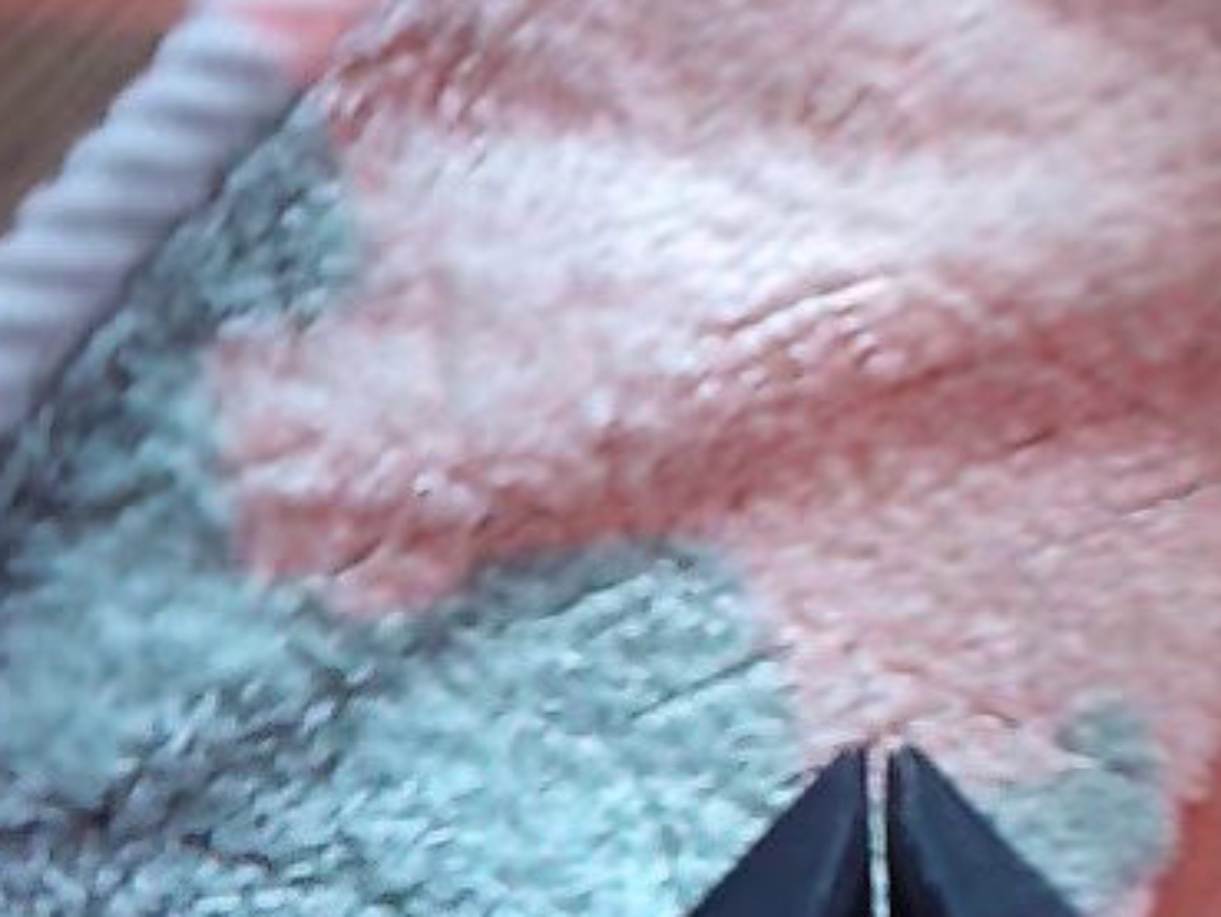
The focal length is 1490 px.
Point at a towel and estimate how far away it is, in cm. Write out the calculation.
Position in the image: (809, 302)
Edge pixels: (334, 53), (1215, 789)
Span in pixels = √((1215 - 334)² + (789 - 53)²) = 1148 px
Physical span ≈ 13.2 cm
Distance = focal length · physical span / span in pixels = 1490 · 13.2 / 1148 = 17.1 cm
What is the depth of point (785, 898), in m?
0.102
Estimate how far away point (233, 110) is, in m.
0.145
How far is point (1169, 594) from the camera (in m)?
0.186
